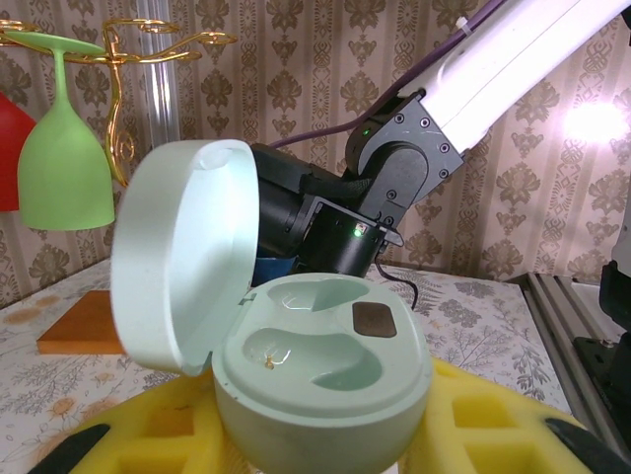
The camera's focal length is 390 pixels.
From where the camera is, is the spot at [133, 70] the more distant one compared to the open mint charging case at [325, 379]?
Yes

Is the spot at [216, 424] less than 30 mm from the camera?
No

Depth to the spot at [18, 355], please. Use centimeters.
43.2

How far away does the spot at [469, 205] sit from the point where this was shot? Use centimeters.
67.9

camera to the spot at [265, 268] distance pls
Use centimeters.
49.9

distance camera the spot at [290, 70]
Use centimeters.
69.4

